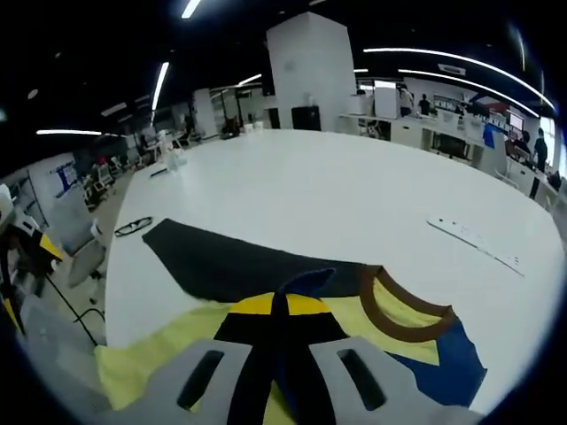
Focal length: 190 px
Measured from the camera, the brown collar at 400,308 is 16.4 centimetres away.
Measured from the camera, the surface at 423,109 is 358.2 centimetres away.
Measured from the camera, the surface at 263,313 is 8.3 centimetres away.
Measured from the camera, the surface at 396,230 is 27.8 centimetres away.
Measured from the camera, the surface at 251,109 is 524.0 centimetres away.
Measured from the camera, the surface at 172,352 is 14.7 centimetres away.
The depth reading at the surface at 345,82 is 236.9 centimetres.
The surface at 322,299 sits 20.1 centimetres from the camera.
